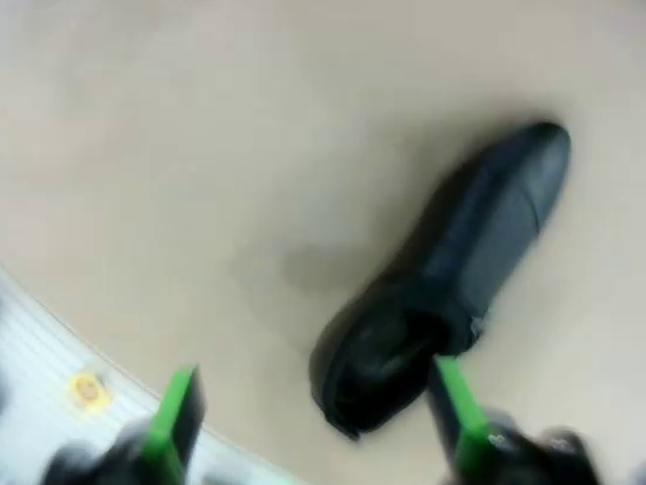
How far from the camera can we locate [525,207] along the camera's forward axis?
0.258m

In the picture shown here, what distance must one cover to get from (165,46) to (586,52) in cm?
32.8

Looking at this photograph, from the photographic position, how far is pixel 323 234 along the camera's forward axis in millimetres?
319

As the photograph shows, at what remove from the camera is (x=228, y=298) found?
1.106 ft

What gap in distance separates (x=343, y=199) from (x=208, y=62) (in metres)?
0.143

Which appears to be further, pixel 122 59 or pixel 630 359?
pixel 630 359

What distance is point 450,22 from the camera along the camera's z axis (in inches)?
10.76

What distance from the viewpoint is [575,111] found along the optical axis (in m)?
0.283

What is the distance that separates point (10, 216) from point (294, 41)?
30.4cm

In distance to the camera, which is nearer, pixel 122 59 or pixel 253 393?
pixel 122 59

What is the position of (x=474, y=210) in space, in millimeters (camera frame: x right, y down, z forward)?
(91, -19, 247)

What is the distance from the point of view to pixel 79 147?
1.016 ft

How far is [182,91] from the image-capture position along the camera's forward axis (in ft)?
0.971

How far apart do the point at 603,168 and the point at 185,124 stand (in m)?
0.332

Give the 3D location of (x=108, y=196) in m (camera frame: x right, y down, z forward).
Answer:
(-0.175, -0.038, 0.319)

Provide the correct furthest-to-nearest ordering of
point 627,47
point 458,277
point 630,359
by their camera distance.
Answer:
point 630,359 → point 627,47 → point 458,277

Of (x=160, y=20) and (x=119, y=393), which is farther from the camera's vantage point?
(x=119, y=393)

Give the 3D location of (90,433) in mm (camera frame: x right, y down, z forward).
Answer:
(-373, 308, 569)

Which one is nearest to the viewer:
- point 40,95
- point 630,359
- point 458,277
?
point 458,277

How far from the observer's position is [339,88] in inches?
11.45

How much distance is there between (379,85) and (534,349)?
25.5cm

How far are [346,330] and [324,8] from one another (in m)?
0.222

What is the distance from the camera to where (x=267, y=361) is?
352 mm
